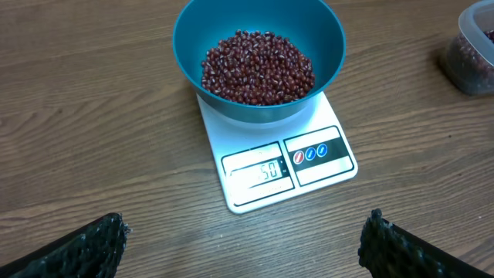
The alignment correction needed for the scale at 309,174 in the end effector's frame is 0.07 m to the right and 0.08 m down.
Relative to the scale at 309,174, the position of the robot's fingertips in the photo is lower.
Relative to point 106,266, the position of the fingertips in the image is higher.
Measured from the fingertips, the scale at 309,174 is 0.19 m away.
